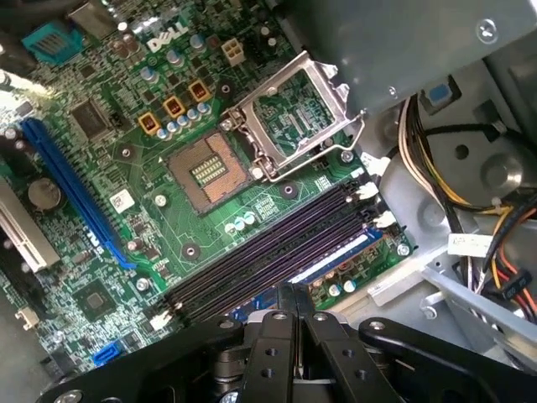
Side to side, the width of the open processor socket near <205, 172> is about 39 mm.
The z-distance from the camera to the open processor socket near <205, 172> is 212 mm.
